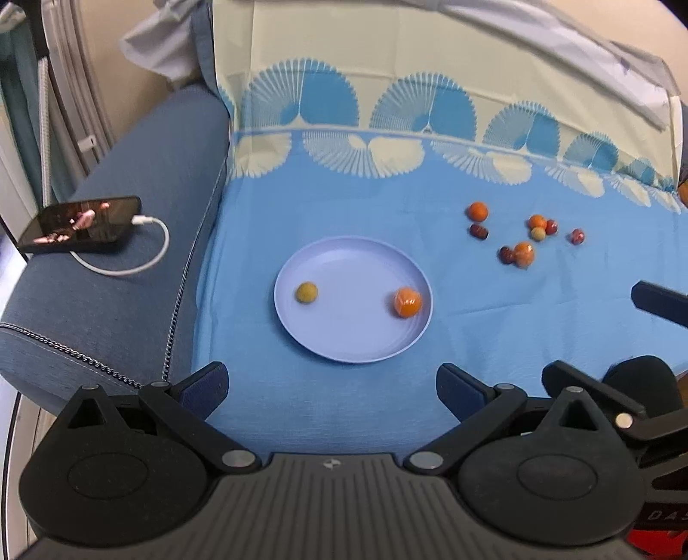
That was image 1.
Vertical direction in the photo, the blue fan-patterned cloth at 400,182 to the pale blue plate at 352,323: down.
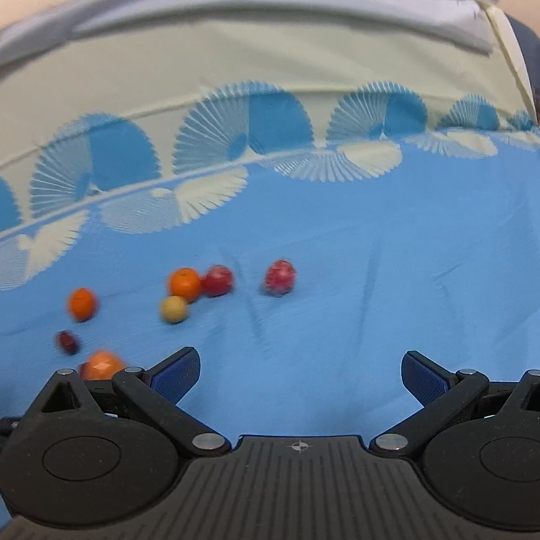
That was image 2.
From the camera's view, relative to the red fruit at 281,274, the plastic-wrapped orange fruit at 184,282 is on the left.
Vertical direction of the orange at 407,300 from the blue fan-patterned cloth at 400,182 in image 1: down
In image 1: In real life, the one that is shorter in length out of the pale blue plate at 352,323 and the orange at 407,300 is the orange.
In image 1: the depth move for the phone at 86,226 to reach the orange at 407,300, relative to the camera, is farther
